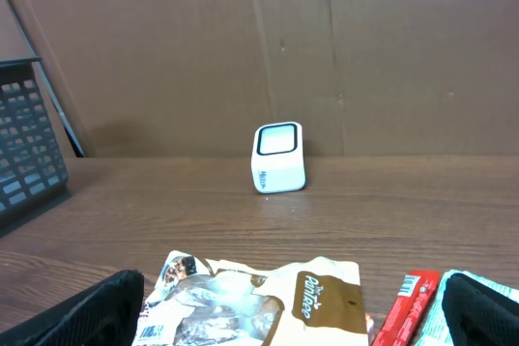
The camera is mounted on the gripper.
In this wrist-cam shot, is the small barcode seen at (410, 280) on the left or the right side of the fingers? right
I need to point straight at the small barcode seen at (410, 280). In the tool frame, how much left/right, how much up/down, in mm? right: 115 mm, down: 159 mm
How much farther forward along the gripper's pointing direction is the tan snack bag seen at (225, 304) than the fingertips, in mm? 154 mm
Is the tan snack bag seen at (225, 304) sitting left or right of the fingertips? left
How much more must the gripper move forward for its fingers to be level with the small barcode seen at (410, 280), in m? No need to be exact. 0.17 m
